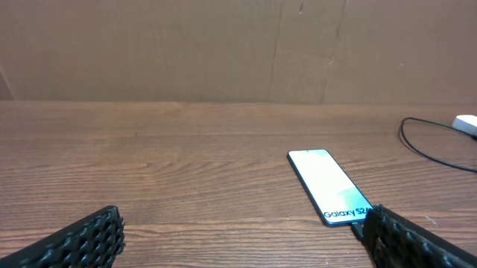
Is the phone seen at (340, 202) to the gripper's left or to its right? Easy: right.
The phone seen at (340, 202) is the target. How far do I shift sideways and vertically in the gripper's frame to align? Move 5.3 inches to the right and 5.9 inches down.
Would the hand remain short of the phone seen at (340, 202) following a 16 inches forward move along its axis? no
